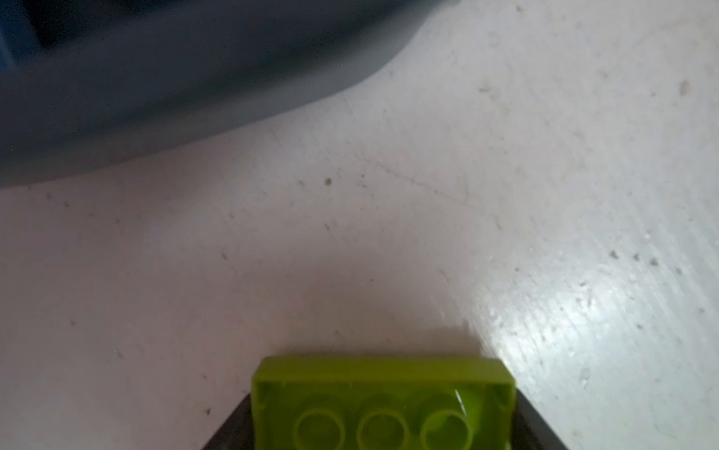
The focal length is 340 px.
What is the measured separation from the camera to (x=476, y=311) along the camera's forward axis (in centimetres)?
9.4

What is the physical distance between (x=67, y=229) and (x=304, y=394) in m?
0.076

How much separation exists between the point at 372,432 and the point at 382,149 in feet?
0.220

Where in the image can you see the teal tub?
(147, 94)

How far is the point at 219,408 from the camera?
0.331 ft

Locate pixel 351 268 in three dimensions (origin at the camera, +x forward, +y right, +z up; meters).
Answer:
(0.094, -0.002, -0.011)

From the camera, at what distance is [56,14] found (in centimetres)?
8.6

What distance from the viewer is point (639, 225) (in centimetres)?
8.8

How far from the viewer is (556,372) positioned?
0.095 m

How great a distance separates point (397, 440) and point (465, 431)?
17mm

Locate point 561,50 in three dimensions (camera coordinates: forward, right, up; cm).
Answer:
(8.3, 5.1, 4.1)

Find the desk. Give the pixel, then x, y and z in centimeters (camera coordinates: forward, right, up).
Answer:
(570, 185), at (8.8, 5.6, 1.0)

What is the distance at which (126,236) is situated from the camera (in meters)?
0.095

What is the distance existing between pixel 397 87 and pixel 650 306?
8.9 cm

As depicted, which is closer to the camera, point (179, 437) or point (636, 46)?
point (636, 46)

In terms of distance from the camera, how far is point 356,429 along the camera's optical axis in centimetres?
8.5

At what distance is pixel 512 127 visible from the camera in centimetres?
8.6
